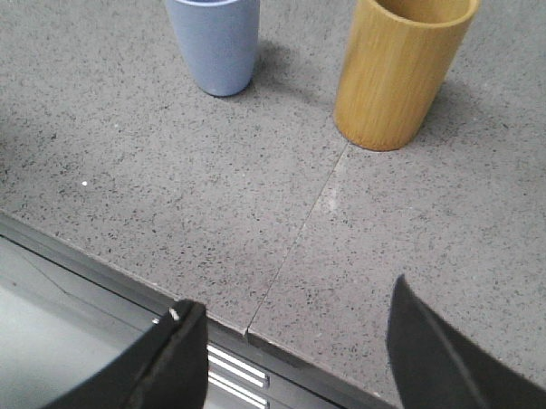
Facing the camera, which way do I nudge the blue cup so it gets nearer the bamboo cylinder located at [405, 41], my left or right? Left
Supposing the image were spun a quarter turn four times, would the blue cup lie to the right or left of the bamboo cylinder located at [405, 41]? Left
